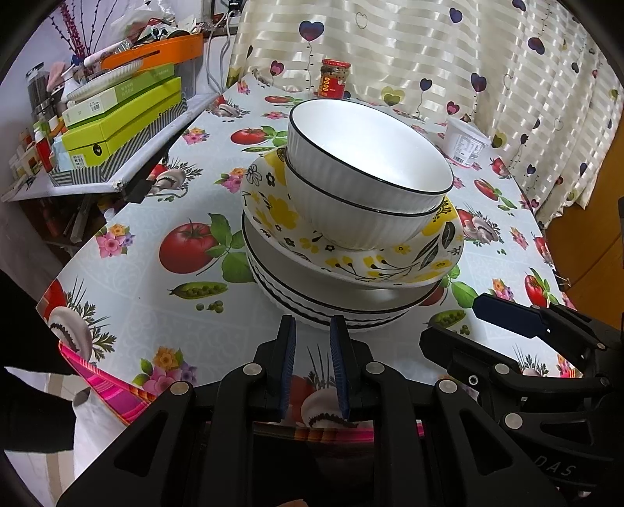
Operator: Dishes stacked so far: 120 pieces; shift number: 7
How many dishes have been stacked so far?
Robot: 120 pieces
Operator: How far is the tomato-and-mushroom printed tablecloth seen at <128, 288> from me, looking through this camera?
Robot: 18.9 centimetres.
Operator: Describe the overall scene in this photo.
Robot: A stack of dishes sits on a table covered with a cloth printed with vegetables and flowers, with black gripper parts in the foreground. A pale curtain decorated with hearts hangs behind the table. On the left, a cluttered side surface holds boxes and assorted items.
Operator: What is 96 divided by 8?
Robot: 96 divided by 8 is 12.
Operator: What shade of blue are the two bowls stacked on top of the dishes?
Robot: The two bowls aren't blue; they are white with dark rims.
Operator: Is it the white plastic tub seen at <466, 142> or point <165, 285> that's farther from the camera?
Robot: The white plastic tub seen at <466, 142>.
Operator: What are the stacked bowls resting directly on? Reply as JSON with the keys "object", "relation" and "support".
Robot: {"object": "stacked bowls", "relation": "on", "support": "flowered plate"}
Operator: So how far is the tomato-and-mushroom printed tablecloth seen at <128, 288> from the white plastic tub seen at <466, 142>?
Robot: 62.6 centimetres.
